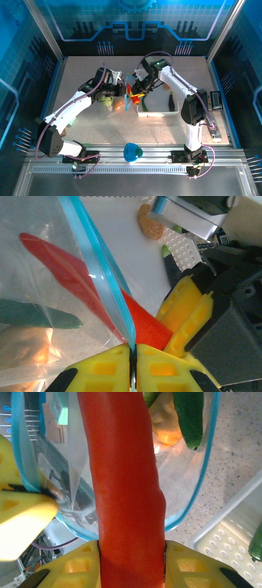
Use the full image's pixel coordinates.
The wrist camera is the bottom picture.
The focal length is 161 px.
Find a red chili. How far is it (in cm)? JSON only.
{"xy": [122, 473], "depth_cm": 6.4}
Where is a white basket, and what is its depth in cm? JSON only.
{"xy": [229, 535], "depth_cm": 22.4}
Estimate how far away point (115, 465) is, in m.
0.064
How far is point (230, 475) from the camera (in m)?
0.204
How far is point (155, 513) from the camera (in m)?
0.070
